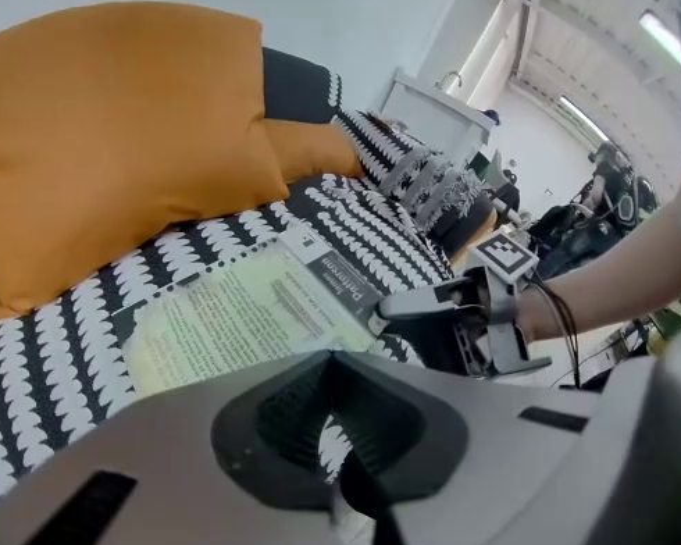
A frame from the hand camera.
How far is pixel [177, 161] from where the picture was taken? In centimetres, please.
18.1cm
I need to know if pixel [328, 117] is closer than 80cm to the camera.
yes
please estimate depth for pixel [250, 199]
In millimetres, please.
308mm
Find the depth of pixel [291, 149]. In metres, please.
0.398m
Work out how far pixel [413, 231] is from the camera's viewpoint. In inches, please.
19.8in
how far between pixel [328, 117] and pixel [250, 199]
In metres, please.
0.455m
